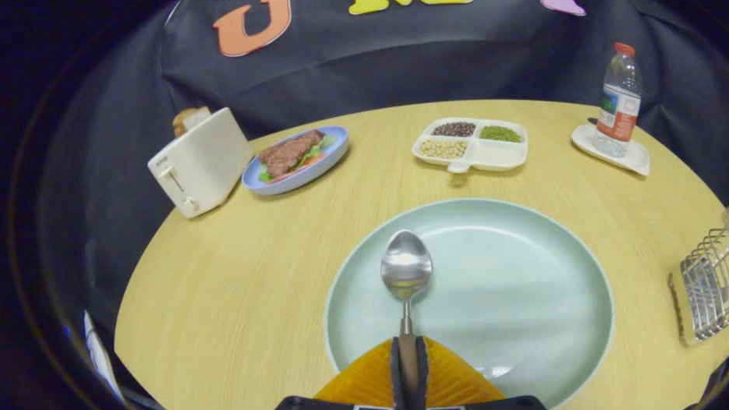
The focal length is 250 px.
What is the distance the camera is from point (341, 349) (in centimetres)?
13.8

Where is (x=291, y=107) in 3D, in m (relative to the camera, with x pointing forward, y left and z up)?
(0.726, 0.246, 0.359)

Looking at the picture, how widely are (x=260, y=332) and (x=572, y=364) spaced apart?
0.819 ft

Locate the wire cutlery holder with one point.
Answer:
(720, 276)

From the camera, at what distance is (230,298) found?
0.757 ft

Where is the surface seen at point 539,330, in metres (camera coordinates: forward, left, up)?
(0.118, -0.115, -0.096)

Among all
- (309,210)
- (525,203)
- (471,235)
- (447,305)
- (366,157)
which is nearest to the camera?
(447,305)

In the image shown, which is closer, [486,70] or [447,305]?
[447,305]

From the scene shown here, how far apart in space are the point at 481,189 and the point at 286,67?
0.712 metres

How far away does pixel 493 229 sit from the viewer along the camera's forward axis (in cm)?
20.1

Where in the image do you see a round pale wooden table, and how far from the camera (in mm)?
[239,295], 230 mm

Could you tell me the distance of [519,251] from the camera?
17.5 centimetres

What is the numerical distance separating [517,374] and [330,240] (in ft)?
0.715

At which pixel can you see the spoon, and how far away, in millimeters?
(406,267), 177 millimeters

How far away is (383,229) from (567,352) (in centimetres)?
18.2

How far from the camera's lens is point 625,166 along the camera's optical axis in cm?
20.9

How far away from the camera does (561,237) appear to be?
6.15 inches

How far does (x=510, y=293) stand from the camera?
15.0cm

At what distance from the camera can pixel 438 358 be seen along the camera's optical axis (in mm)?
98

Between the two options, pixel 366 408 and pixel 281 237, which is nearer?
pixel 366 408
